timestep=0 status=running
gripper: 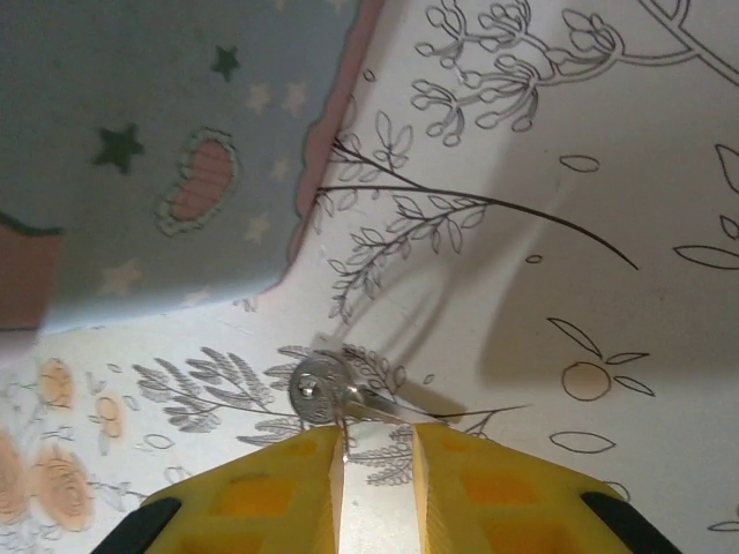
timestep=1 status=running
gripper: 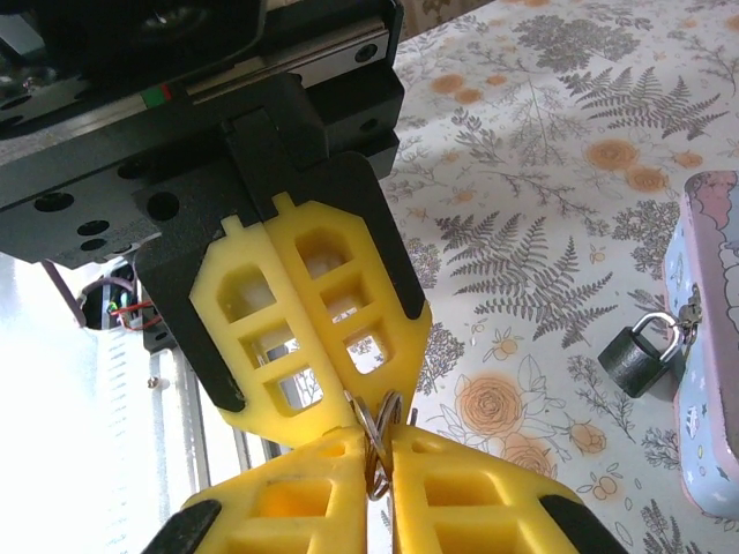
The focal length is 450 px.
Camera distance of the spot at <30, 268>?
It's 510 millimetres away.
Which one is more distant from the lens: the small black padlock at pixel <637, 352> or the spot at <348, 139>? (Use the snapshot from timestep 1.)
The small black padlock at pixel <637, 352> is more distant.
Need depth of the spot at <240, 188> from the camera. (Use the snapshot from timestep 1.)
It's 96 millimetres away.
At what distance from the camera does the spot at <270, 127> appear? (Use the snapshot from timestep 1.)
I'd estimate 94 millimetres.
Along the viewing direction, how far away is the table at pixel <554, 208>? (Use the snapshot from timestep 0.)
It's about 86 millimetres away.
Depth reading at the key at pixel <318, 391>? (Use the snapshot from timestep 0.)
Depth: 111 millimetres.
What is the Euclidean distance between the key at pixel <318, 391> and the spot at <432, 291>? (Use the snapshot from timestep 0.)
About 39 millimetres, straight-line.
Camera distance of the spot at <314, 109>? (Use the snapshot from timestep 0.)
94 millimetres.
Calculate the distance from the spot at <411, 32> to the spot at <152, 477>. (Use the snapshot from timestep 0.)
Straight line: 143 millimetres.
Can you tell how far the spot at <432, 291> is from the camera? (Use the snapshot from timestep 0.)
Approximately 97 millimetres.
